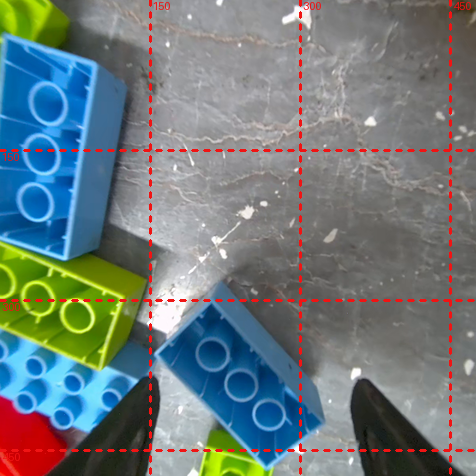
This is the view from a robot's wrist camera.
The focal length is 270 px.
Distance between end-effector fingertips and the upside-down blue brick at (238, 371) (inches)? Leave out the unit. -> 0.6
